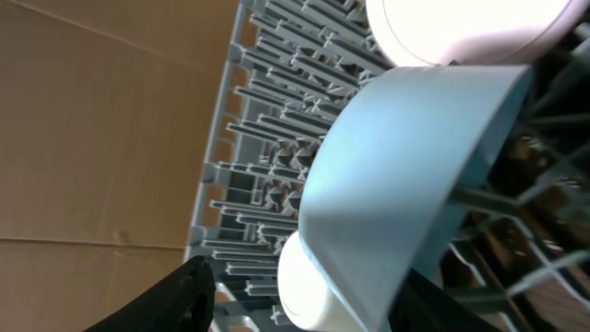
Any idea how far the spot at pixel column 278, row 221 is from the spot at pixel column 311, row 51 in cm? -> 22.6 centimetres
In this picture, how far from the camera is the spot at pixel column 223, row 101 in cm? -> 45.6 centimetres
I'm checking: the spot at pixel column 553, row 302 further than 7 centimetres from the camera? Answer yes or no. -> Yes
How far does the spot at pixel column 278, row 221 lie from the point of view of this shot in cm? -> 36.3 centimetres
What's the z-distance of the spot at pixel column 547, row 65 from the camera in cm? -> 16.7 centimetres
